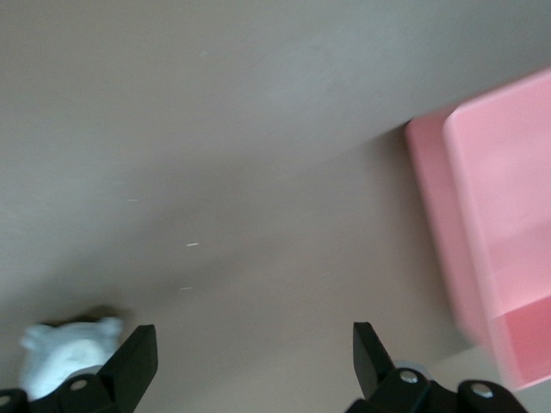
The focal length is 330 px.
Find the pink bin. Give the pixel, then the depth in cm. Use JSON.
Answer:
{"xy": [492, 224], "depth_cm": 42.5}

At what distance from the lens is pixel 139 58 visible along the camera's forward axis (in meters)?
0.344

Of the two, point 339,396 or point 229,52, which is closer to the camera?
point 229,52

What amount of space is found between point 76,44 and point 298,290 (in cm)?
36.8

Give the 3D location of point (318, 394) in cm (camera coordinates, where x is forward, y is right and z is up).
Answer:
(46.7, 5.7, -26.4)

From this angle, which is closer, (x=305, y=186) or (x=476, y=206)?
(x=305, y=186)

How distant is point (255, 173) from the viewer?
38.4 cm

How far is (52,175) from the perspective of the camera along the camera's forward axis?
36.5 centimetres

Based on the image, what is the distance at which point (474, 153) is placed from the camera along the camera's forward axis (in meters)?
0.400

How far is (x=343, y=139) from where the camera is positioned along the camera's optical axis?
15.05 inches

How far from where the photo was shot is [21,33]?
0.330m

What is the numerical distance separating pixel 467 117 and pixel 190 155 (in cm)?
32.4

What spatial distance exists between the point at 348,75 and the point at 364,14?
6.4 centimetres

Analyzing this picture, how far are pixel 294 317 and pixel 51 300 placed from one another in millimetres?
300

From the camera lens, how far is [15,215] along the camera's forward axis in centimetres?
37.1

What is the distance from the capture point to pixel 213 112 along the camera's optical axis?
36.4 centimetres

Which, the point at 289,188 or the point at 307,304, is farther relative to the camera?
the point at 307,304

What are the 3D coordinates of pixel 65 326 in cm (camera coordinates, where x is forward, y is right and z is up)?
(39.4, -25.3, -14.2)
